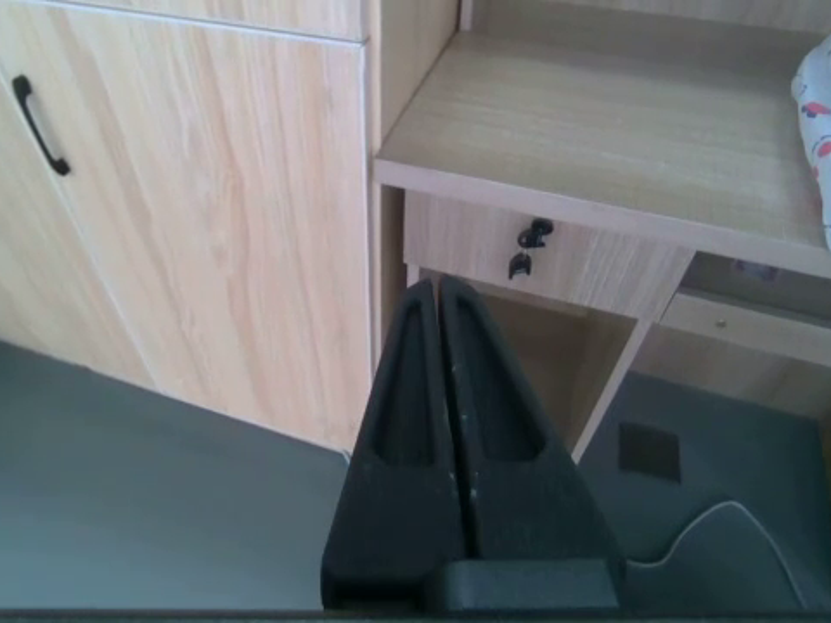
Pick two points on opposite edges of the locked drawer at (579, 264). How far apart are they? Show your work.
Real size ~ 25.5 cm
Endpoints: (405, 227), (676, 286)
Apparent size = sqrt((676 - 405)**2 + (286 - 227)**2) = 277 px
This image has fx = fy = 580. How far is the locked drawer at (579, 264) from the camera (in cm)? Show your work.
Depth = focal length * real size / apparent size = 580 * 25.5 / 277 = 53.4 cm
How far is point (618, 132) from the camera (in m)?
0.545
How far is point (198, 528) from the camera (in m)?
0.895
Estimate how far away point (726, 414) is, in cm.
101.9
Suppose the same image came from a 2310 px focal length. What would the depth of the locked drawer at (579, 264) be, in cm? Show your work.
Depth = focal length * real size / apparent size = 2310 * 25.5 / 277 = 212.7 cm
